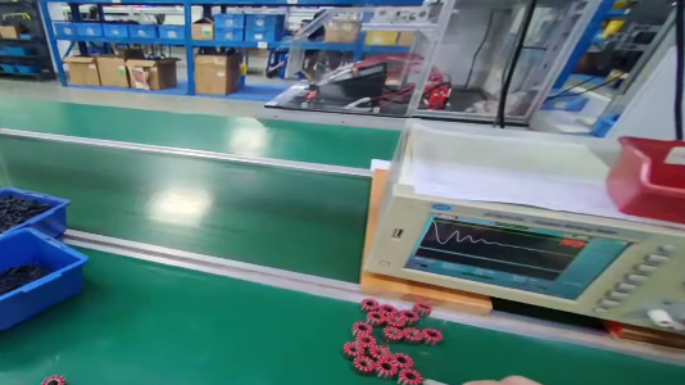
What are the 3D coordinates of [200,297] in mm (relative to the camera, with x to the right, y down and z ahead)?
(-149, 150, 403)

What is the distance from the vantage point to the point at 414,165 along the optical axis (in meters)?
0.499

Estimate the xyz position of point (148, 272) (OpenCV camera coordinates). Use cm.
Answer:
(-22.2, 12.3, 42.4)

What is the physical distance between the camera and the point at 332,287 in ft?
1.512

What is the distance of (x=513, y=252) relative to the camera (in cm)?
44.1

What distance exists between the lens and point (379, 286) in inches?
18.48

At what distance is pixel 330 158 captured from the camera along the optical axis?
1626mm

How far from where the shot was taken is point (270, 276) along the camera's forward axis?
1.524 ft

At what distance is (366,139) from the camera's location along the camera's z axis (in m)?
1.394

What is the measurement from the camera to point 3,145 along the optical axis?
0.931 metres

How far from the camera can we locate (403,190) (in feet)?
1.386

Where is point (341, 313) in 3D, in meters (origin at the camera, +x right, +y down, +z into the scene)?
(0.000, 0.167, 0.424)

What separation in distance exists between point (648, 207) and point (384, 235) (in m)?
0.203
